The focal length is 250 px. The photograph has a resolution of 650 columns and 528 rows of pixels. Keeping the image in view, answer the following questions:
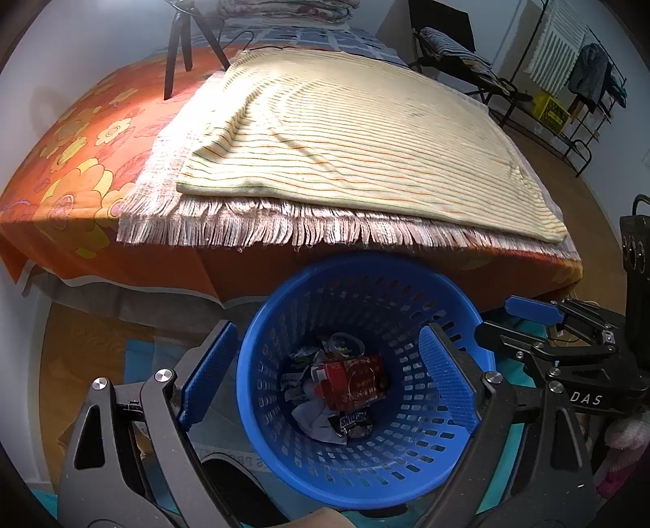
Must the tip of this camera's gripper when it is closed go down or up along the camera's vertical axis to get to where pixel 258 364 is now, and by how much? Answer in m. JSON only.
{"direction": "down", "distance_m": 0.060}

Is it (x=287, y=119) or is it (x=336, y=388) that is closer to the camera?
(x=287, y=119)

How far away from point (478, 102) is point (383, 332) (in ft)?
2.121

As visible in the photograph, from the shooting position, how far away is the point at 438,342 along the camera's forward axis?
0.307 ft

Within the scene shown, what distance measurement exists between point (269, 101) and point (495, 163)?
0.345 m

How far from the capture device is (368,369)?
1.260 feet

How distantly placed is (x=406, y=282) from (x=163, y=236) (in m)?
0.243

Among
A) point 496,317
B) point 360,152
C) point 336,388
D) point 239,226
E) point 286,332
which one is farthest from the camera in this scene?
point 496,317

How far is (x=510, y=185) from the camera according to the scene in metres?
0.286

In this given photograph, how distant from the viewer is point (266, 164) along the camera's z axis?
21.0cm

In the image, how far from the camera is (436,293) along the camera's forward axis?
255 mm

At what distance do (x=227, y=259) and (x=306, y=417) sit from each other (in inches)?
10.63

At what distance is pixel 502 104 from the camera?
1.511 m

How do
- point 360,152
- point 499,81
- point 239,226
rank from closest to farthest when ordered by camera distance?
point 239,226
point 360,152
point 499,81

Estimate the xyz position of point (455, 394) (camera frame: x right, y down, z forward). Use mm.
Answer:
(48, 51, 73)

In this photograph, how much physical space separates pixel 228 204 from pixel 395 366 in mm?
361

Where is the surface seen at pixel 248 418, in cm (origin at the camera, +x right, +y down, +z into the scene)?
(-5.8, 12.2, 15.4)

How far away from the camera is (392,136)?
0.879ft

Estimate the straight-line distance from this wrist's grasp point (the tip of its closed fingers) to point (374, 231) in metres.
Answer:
0.091

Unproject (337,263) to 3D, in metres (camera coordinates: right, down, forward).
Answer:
(0.011, 0.006, 0.227)

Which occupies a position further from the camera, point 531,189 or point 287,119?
point 531,189

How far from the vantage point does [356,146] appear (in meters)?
0.243

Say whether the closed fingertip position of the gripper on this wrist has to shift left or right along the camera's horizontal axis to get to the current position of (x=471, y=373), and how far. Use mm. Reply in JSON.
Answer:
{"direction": "right", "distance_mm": 53}

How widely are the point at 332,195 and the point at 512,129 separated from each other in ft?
7.151

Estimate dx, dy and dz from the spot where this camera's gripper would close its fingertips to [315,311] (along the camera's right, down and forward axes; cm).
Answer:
(-1.2, 3.4, 18.1)

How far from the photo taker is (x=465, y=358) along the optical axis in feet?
0.263

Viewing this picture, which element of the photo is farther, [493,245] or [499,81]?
[499,81]
